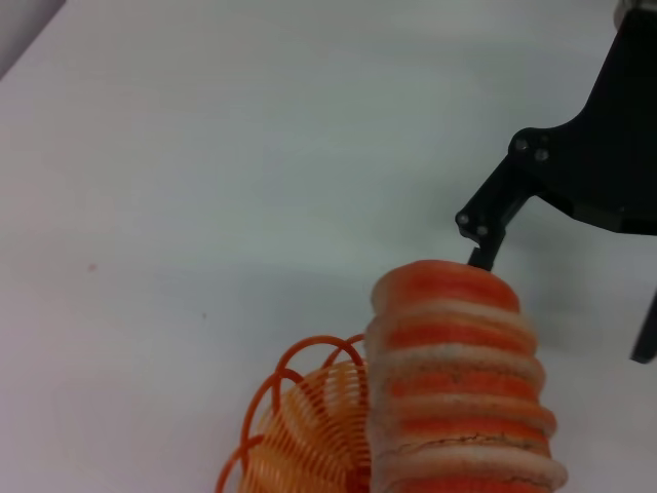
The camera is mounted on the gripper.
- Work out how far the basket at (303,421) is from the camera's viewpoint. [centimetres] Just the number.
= 28.7
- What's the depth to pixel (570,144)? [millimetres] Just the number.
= 252
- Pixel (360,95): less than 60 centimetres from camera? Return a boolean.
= True
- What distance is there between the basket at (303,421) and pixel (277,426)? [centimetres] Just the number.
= 1.4
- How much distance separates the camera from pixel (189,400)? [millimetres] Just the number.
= 321
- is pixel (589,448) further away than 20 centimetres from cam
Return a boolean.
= True
